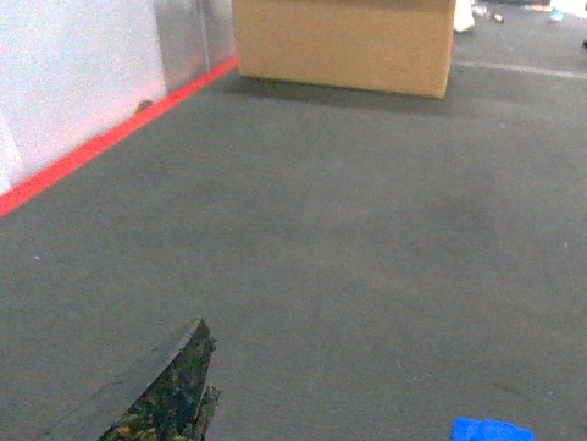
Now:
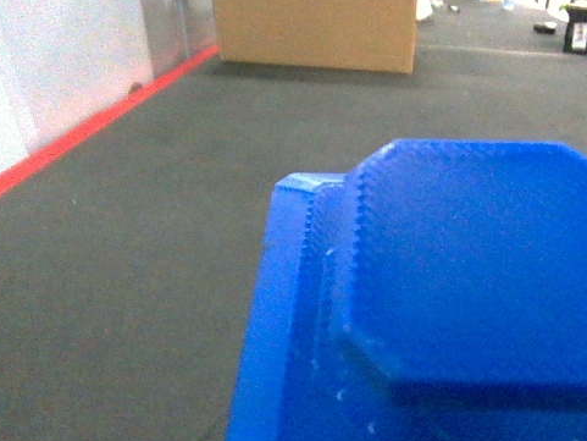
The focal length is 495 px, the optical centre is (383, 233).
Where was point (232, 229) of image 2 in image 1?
[206, 305]
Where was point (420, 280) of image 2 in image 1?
out of view
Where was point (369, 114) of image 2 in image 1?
[390, 148]
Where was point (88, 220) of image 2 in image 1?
[45, 283]
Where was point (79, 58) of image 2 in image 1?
[77, 77]
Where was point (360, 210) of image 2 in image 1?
out of view
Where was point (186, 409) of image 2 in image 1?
out of view
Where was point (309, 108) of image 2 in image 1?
[324, 138]
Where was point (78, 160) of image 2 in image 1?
[57, 198]
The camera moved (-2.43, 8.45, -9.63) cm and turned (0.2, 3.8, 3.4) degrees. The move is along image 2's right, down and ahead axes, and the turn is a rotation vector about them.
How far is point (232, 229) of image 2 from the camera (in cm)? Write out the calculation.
In image 1: (206, 305)
Lens distortion: small
Without the rotation = (206, 305) rotated by (-0.2, -3.8, -3.4) degrees = (173, 320)
Disparity in y = 320 - 229 = 91 px
Pixels from centre = 320 - 233 = 87 px
Depth = (focal length × move down - pixels from centre × move ahead) / disparity = (495 × 8.45 - 87 × (-9.63)) / 91 = (4182.75 - (-837.81)) / 91 = 5020.56 / 91 = 55.2 cm
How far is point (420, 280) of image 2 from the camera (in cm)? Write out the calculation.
In image 1: out of view, so can't triangulate
Estimated depth ≈ 6.6 cm
